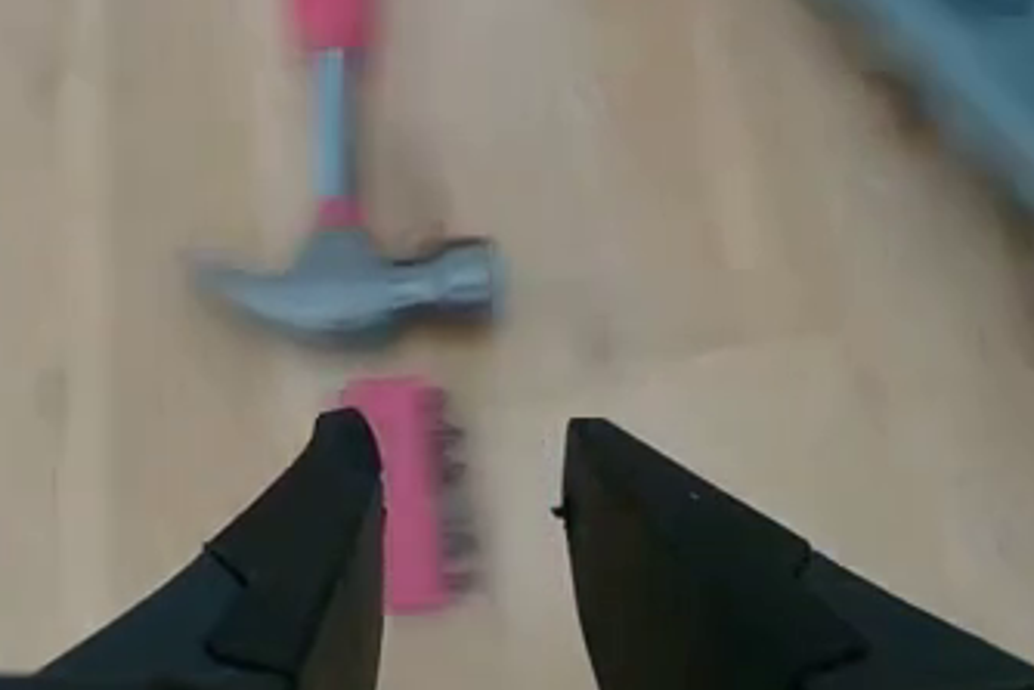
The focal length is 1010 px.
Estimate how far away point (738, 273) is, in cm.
23.0
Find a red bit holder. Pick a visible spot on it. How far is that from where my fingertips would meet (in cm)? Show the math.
Where the fingertips would meet: at (493, 466), depth ≈ 11.0 cm
Red bit holder: at (431, 543), depth ≈ 21.0 cm
Ahead = object depth − fingertip depth = 21.0 − 11.0 = 10.0 cm
Right of the fingertips ≈ -0.3 cm
Down from the fingertips ≈ 3.4 cm
Straight-line distance = √(ahead² + right² + down²) = √(10.0² + (-0.3)² + 3.4²) = 10.6 cm
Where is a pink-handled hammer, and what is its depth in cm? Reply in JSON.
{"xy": [348, 295], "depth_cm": 22.5}
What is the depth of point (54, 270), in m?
0.255
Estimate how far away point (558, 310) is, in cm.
23.3
